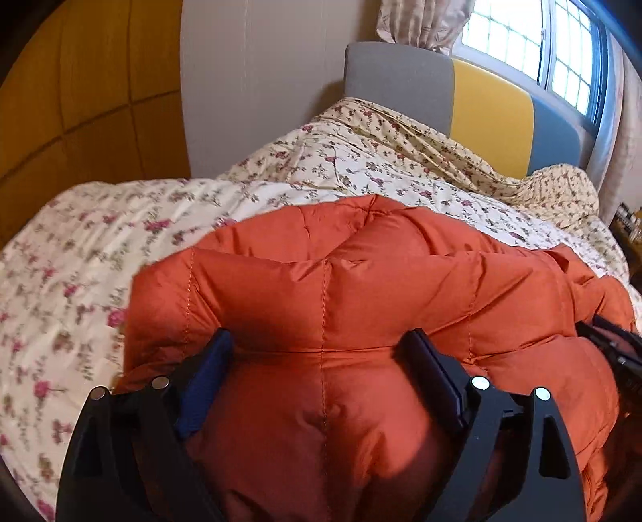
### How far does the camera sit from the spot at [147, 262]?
Close to 18cm.

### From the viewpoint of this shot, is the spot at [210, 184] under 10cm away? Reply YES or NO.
NO.

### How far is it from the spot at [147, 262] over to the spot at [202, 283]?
Just about 13cm.

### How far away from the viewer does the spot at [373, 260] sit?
Around 11cm.

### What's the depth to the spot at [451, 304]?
Depth: 10cm.

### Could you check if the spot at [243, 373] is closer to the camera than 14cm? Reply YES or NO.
YES.

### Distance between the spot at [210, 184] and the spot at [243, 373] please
Roughly 26cm in a straight line.

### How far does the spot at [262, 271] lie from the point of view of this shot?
Maybe 11cm.

